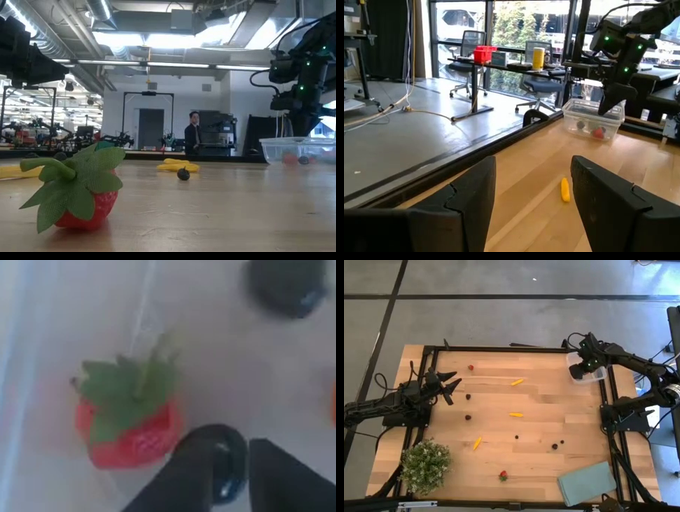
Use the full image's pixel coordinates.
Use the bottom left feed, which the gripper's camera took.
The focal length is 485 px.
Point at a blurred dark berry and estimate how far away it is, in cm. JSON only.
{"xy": [286, 275], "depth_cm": 16.1}
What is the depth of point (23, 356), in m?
0.17
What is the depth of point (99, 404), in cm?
15.3
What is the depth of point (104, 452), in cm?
15.1
